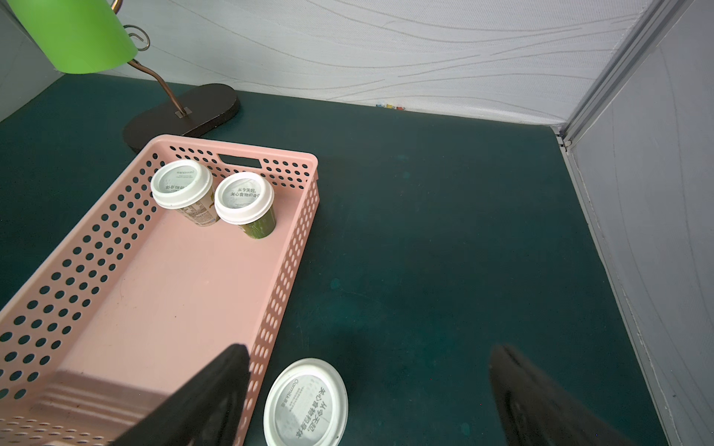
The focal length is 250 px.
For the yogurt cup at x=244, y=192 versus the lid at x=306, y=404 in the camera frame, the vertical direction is up.
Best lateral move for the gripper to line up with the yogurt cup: left.
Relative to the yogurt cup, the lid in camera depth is closer.
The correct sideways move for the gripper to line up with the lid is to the left.
